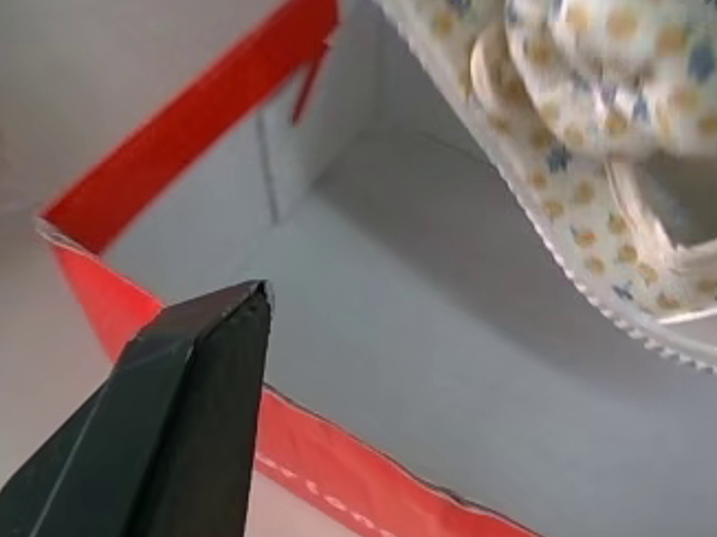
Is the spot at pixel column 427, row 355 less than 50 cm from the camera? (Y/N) Y
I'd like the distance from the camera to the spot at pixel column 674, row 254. ~16.8 cm
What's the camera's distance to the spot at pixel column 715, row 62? ~14.1 cm
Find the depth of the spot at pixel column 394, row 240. ~29.8 cm
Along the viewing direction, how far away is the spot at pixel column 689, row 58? ~13.8 cm
